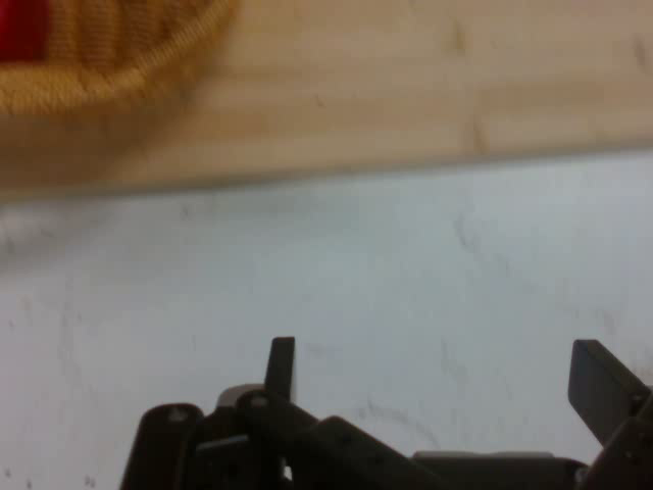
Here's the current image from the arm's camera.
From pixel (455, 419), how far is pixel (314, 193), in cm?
16.7 centimeters.
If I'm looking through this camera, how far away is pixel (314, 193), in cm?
40.9 centimeters.
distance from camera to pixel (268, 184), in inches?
16.1 inches.
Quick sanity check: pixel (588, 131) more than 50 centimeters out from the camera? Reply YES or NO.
NO.
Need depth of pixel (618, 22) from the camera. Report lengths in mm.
438 millimeters.
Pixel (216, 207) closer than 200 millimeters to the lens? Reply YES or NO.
NO.
